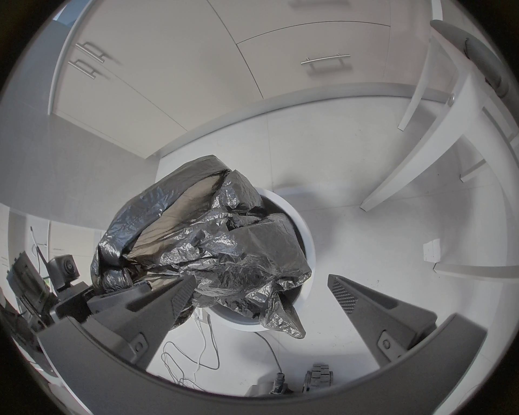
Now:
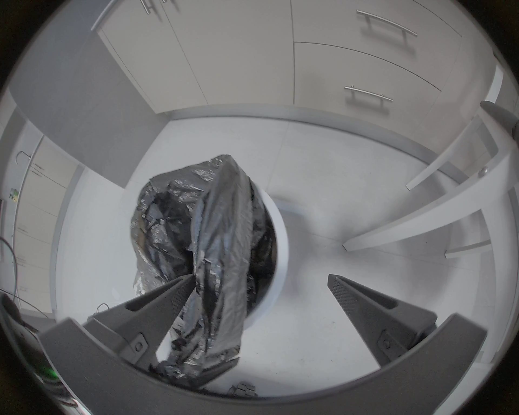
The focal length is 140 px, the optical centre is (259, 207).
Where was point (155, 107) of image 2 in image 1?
[142, 154]
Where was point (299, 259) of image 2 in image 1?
[325, 235]
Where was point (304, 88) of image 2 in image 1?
[266, 79]
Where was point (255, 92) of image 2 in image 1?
[224, 102]
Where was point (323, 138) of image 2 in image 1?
[303, 116]
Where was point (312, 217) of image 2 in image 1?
[323, 193]
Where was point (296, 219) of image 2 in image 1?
[309, 200]
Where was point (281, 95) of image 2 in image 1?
[249, 95]
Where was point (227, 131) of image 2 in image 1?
[215, 147]
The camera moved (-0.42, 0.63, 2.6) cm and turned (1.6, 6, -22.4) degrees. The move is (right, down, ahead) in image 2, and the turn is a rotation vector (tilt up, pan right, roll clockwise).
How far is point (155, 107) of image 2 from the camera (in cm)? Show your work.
Same point in image 1: (142, 154)
Lens distortion: too large to triangulate
Depth by eye ≈ 58.0 cm
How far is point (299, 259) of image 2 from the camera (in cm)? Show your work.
Same point in image 1: (325, 235)
Lens distortion: small
Without the rotation = (325, 235) rotated by (-1.6, -6, 22.4) degrees = (293, 258)
Parallax in x = 293 - 299 = -6 px, too small to triangulate
Depth by eye ≈ 36.7 cm
